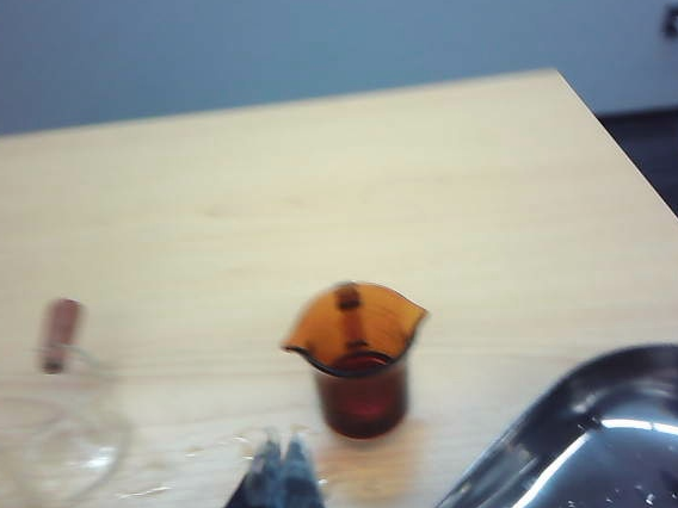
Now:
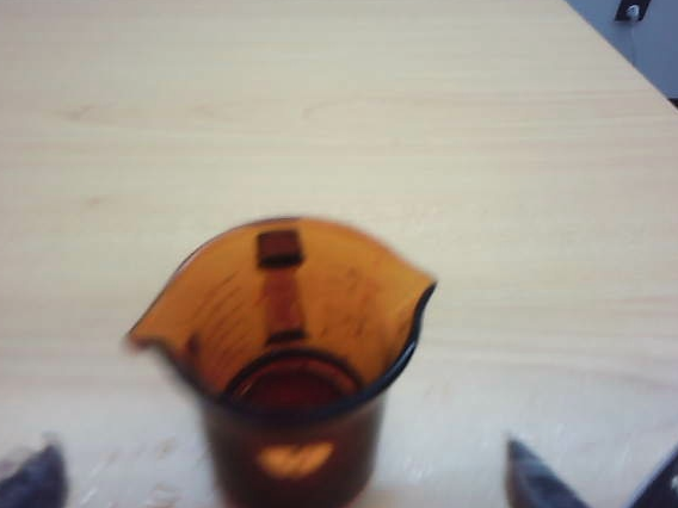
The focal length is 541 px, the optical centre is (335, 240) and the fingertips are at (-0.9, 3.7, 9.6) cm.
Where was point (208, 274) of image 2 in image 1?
[314, 314]
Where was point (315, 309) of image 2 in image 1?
[367, 329]
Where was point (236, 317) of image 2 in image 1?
[330, 335]
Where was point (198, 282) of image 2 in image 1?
[310, 318]
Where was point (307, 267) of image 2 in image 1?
[362, 308]
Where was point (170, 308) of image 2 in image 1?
[298, 332]
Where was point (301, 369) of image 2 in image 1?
[364, 360]
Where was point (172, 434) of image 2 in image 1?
[299, 398]
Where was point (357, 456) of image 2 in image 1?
[394, 399]
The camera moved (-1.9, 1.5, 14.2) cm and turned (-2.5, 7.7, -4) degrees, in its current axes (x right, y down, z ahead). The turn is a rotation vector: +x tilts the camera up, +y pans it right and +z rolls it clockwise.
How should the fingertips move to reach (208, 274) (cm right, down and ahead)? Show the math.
In image 1: (314, 314)
Lens distortion: small
With the camera's turn undone = (314, 314) rotated by (2.5, -7.7, 4) degrees = (236, 287)
Shift in x = 236 - 208 = 28 px
Pixels from centre = 236 - 335 = -99 px
Depth = (focal length * move right - pixels from centre * move ahead) / shift = (541 * (-1.9) - (-99) * 14.2) / 28 = (-1027.9 - (-1405.8)) / 28 = 377.9 / 28 = 13.5 cm
Right of the camera = (x - centre x) * depth / focal length = (208 - 335) * 13.5 / 541 = -3.2 cm
Down from the camera = (y - centre y) * depth / focal length = (274 - 240) * 13.5 / 541 = 0.8 cm
Offset = (right, down, depth) - fingertips = (-3.2, 0.8, 13.5) - (-0.9, 3.7, 9.6) = (-2.3, -2.9, 3.9) cm
Between the fingers? no
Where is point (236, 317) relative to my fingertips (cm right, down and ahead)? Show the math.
In image 1: (330, 335)
Lens distortion: small, but the point shifts too little to triangulate reliably
Depth by eye ≈ 15.0 cm
Right of the camera = (x - centre x) * depth / focal length = (236 - 335) * 15.0 / 541 = -2.7 cm
Down from the camera = (y - centre y) * depth / focal length = (317 - 240) * 15.0 / 541 = 2.1 cm
Offset = (right, down, depth) - fingertips = (-2.7, 2.1, 15.0) - (-0.9, 3.7, 9.6) = (-1.8, -1.6, 5.4) cm
Between the fingers? no
